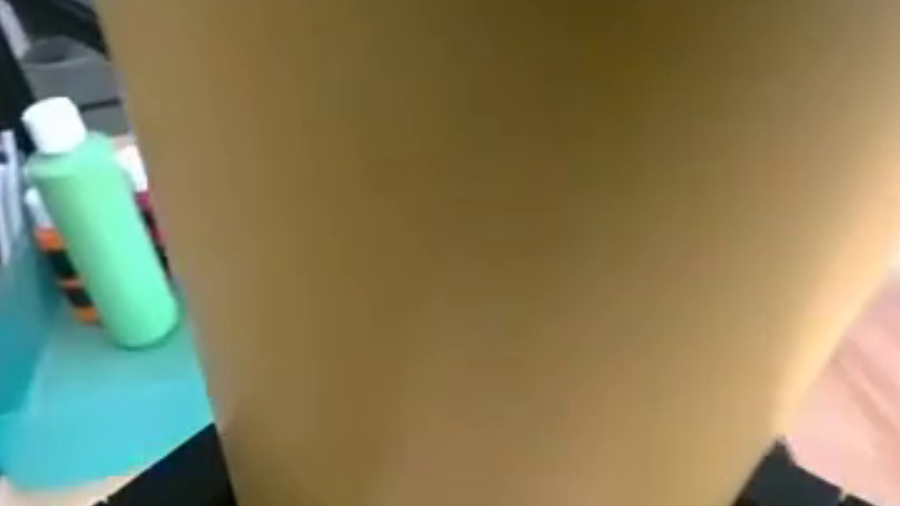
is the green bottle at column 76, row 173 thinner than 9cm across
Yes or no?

Yes.

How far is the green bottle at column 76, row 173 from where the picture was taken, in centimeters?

45.6cm.

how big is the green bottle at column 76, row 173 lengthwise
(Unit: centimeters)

Looks like 16.6cm.

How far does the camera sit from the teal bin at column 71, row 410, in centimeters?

40.9cm, roughly.

